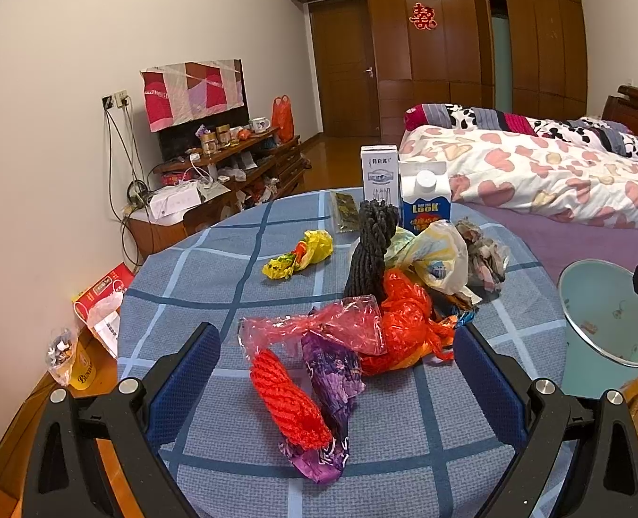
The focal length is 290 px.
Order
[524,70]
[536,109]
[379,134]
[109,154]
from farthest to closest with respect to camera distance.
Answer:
[379,134] > [536,109] > [524,70] > [109,154]

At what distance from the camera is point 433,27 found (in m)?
2.233

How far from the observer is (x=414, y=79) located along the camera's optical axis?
2692mm

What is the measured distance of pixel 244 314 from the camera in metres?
0.344

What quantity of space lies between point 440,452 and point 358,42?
414.2 cm

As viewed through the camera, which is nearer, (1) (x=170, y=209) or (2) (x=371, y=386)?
(2) (x=371, y=386)

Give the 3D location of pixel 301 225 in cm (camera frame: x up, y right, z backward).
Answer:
(5.9, -3.1, -50.8)

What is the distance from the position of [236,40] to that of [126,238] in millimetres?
1878

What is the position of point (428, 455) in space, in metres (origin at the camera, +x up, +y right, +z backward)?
(-0.147, 0.077, -0.169)

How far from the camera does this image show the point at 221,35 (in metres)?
1.721

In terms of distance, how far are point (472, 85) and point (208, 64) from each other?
270.0cm

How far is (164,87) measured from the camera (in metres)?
1.215

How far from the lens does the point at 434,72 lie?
8.390 ft

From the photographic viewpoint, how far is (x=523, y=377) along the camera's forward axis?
2.56 inches

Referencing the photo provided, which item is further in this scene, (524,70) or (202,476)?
(524,70)

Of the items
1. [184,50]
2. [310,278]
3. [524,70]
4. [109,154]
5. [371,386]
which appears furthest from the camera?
[524,70]

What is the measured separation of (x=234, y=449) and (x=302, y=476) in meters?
0.062

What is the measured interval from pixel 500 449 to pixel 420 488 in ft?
0.226

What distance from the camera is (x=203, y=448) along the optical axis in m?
0.195

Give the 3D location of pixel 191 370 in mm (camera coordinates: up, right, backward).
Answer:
(-38, -43, -86)

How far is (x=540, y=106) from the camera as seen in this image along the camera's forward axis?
230.4cm

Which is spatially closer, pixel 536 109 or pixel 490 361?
pixel 490 361

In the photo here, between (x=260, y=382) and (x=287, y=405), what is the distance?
4.1 cm
